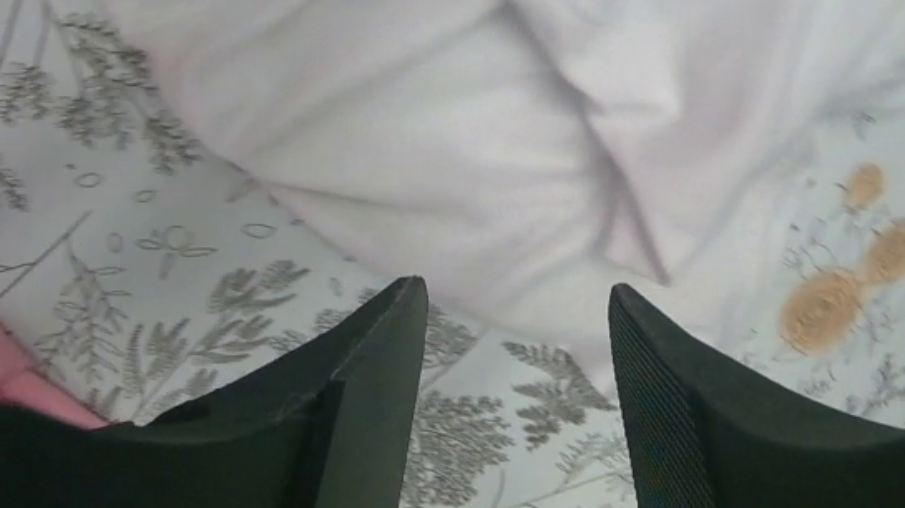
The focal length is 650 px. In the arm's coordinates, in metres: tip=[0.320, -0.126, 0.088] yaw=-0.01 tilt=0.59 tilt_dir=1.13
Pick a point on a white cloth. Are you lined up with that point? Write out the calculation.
White cloth: pixel (341, 30)
Spot straight below the gripper: (453, 192)
Gap right in the picture ≈ -0.032 m
Gap up in the picture ≈ 0.054 m
Picture right, in the arm's axes = (cos(yaw), sin(yaw)) = (cos(-0.01), sin(-0.01)) = (1.000, -0.010)
Picture up, in the arm's axes = (-sin(yaw), cos(yaw)) = (0.010, 1.000)
Move = gap right × picture right + gap up × picture up = -0.032 × (1.000, -0.010) + 0.054 × (0.010, 1.000) = (-0.031, 0.054) m
Goal = tip + move = (0.320, -0.126) + (-0.031, 0.054) = (0.289, -0.072) m
Distance to move = √((-0.031)² + 0.054²) = 0.062 m
Lined up (within 0.02 m)? 0.062 ≥ 0.02, so no
